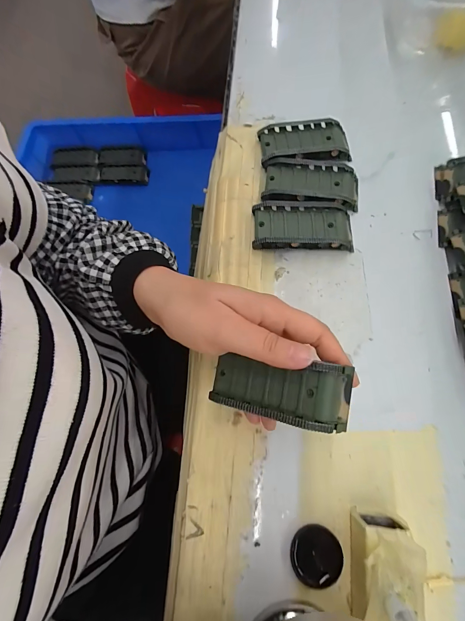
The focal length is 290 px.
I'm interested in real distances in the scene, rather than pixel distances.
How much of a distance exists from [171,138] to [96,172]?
0.561 ft

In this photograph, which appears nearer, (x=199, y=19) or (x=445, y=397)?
(x=445, y=397)

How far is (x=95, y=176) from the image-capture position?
0.617 meters

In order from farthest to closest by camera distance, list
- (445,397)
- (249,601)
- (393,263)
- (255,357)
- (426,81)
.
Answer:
(426,81) > (393,263) > (445,397) > (249,601) > (255,357)

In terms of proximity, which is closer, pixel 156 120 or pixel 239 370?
pixel 239 370

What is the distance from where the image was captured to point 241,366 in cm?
21.9

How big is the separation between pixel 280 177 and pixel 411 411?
0.246 m

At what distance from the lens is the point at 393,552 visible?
17.9cm

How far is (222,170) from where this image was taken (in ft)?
1.031

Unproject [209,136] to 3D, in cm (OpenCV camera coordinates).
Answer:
(-4.4, -35.2, 58.4)

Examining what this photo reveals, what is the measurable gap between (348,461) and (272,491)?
6.3 centimetres

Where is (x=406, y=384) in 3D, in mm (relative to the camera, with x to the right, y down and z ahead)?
(148, 62, 240)

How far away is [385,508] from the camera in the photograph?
8.53 inches

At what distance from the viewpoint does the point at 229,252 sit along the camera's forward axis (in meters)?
0.281

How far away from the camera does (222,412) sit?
246 millimetres

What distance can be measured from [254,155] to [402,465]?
324 millimetres

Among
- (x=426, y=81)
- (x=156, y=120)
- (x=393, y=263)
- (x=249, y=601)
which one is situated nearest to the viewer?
(x=249, y=601)

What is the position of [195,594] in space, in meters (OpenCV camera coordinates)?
(-0.025, 0.198, 0.214)

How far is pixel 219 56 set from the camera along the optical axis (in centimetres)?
64.7

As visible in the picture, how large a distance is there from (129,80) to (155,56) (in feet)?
0.941

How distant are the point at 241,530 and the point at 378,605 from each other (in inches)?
3.69

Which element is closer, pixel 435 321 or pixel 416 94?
pixel 435 321

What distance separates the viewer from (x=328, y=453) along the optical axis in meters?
0.231
